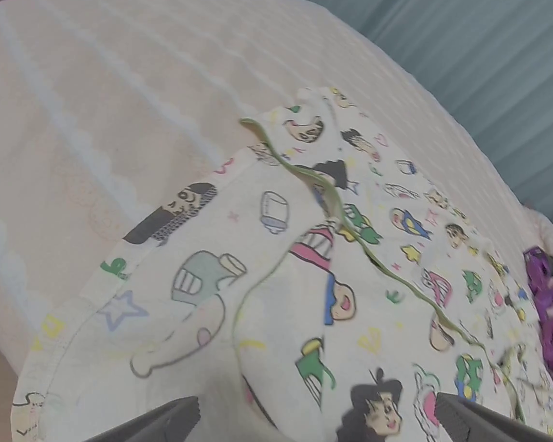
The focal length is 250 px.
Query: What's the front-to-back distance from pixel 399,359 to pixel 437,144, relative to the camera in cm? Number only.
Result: 39.0
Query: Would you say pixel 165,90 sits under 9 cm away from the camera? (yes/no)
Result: no
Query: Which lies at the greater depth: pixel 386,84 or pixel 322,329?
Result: pixel 386,84
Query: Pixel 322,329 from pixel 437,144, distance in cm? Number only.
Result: 58.9
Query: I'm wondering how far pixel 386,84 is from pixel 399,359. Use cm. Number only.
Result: 70.6
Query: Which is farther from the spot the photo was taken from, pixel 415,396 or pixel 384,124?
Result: pixel 384,124
